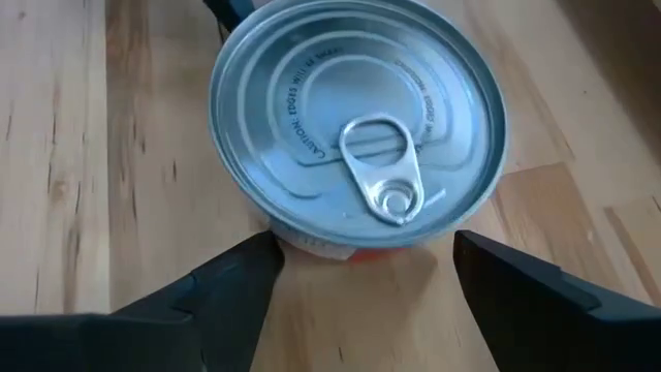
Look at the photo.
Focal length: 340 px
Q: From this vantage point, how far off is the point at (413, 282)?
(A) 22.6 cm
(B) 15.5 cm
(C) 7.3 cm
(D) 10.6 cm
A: (D) 10.6 cm
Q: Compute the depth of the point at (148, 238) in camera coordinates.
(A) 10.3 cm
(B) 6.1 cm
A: (A) 10.3 cm
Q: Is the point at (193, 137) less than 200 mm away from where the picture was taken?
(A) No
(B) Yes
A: (B) Yes
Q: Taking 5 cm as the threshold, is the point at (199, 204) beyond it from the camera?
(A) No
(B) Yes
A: (B) Yes
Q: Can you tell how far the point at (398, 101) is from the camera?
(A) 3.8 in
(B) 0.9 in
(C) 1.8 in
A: (A) 3.8 in
